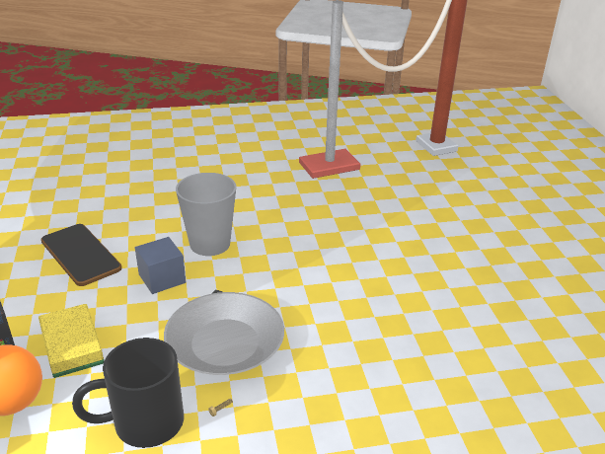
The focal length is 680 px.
Tell me the distance from the viewpoint to the phone at (81, 255). Tell me briefly.
Looks like 993 millimeters.
For this image, determine the depth of point (222, 186). Tell me briefly.
Maybe 1016 millimeters.
I want the one farther from the camera, point (228, 227) or point (326, 2). Tell me briefly.
Point (326, 2) is further.
Camera-to-block at (160, 264) range? Tell me briefly.
The camera is 917 millimeters from the block at (160, 264).
Is the plate at (224, 333) at less than 500 millimeters from the camera?
No
How far is it from point (112, 365) over to the plate at (224, 333)? Tell me briefly.
Roughly 180 millimeters in a straight line.
Which sits closer to the camera, point (36, 391) or point (603, 251), in this frame? Tell me briefly.
Point (36, 391) is the nearer one.
